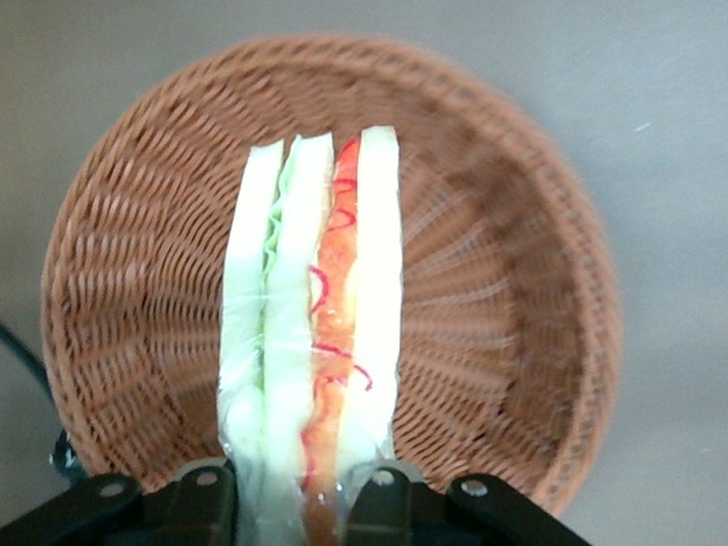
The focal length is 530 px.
Q: Report the depth value at the basket at pixel (496, 285).
A: About 28.7 centimeters
Q: What's the depth of the sandwich in this frame?
A: About 13.3 centimeters
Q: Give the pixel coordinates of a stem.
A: Can't see any stem
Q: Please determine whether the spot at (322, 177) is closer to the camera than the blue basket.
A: Blue basket not found
